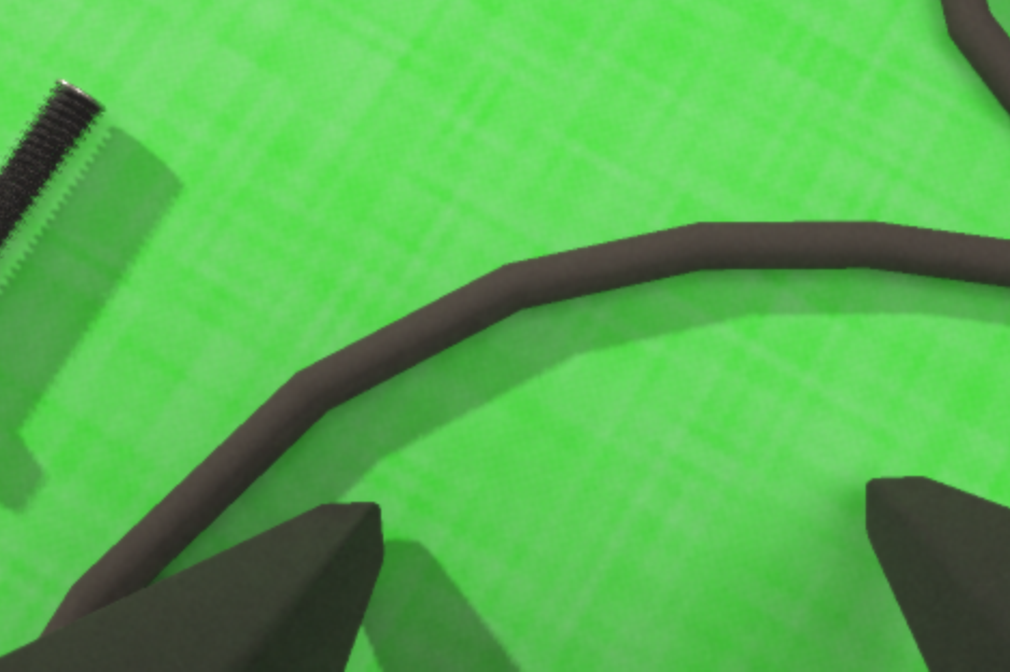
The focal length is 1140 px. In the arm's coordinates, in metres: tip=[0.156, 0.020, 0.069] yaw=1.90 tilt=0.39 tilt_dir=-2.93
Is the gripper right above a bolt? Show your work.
Bolt: pixel (11, 197)
Spot straight below the gripper: (623, 518)
Error right in the picture ≈ -0.062 m
Error up in the picture ≈ 0.035 m
Picture right, in the arm's axes = (cos(yaw), sin(yaw)) = (cos(1.90), sin(1.90)) = (-0.323, 0.946)
Picture up, in the arm's axes = (-sin(yaw), cos(yaw)) = (-0.946, -0.323)
Move = error right × picture right + error up × picture up = -0.062 × (-0.323, 0.946) + 0.035 × (-0.946, -0.323) = (-0.013, -0.070) m
Goal = tip + move = (0.156, 0.020) + (-0.013, -0.070) = (0.143, -0.050) m
Distance to move = √((-0.013)² + (-0.070)²) = 0.071 m
Lined up (within 0.02 m)? 0.071 ≥ 0.02, so no
